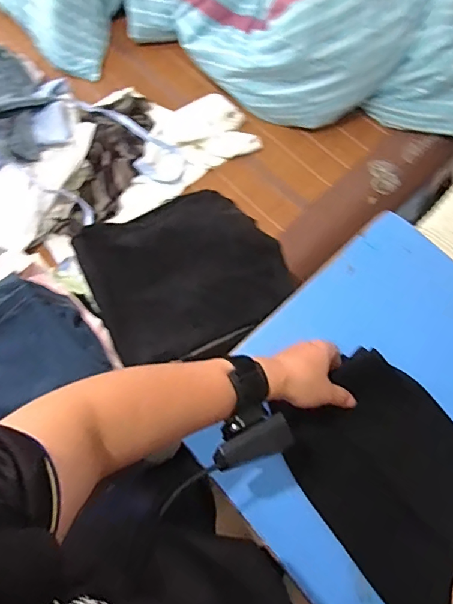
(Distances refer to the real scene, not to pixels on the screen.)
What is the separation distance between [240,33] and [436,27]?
43.0cm

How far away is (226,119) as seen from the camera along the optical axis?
1.037 m

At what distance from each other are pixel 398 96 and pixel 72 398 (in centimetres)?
95.7

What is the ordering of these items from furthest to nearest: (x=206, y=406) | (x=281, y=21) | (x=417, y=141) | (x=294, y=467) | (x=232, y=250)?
(x=417, y=141) > (x=281, y=21) > (x=232, y=250) > (x=294, y=467) > (x=206, y=406)

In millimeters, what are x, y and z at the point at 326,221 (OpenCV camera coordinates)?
(221, -178, 976)

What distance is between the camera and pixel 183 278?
0.742 m

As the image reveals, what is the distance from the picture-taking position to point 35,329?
64.3 centimetres

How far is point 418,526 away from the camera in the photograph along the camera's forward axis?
18.37 inches

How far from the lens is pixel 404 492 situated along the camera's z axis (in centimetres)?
49.1

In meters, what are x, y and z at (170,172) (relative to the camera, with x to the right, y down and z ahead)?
(-0.131, -0.304, 1.031)

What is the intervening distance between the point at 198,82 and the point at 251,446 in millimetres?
1040

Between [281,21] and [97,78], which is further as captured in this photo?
[97,78]

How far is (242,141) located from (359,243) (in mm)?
551

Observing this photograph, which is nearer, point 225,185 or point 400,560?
point 400,560

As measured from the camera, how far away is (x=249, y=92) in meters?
0.989

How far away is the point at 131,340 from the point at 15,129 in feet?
1.959

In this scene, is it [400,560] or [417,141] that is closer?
[400,560]

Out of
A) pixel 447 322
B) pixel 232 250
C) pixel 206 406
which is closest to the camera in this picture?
pixel 206 406

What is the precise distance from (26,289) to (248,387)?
15.87 inches

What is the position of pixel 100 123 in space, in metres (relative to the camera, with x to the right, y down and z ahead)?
(-0.302, -0.428, 1.044)

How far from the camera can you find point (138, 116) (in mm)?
1066

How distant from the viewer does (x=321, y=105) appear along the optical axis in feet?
3.184

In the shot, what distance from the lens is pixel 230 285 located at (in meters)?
0.764
